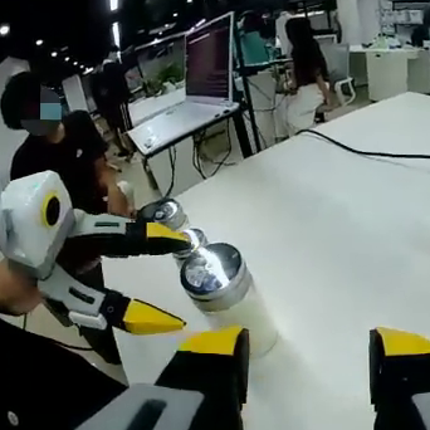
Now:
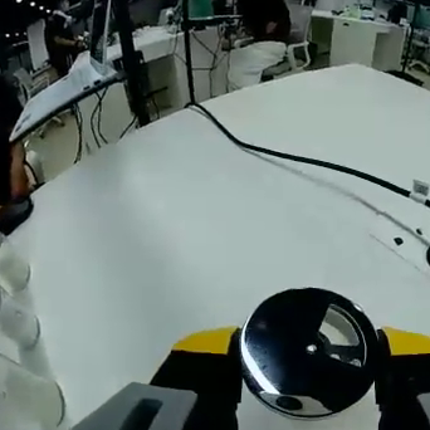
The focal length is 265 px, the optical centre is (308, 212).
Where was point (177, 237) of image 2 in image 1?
[346, 205]
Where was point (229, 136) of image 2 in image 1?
[345, 148]
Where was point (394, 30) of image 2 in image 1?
[422, 54]
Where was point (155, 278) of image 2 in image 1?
[341, 228]
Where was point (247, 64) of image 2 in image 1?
[301, 105]
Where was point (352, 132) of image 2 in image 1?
[429, 141]
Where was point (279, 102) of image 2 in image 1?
[369, 126]
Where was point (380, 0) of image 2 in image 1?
[401, 26]
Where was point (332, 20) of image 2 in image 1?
[364, 54]
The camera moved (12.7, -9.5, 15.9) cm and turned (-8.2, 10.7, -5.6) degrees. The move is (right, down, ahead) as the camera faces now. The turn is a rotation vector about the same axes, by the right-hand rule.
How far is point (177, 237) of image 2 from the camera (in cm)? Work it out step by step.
Same point in image 1: (346, 205)
Lens distortion: too large to triangulate
Depth by eye ~ 26.3 cm
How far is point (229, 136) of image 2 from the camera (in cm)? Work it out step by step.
Same point in image 1: (345, 148)
Lens distortion: too large to triangulate
Depth by eye ~ 39.8 cm
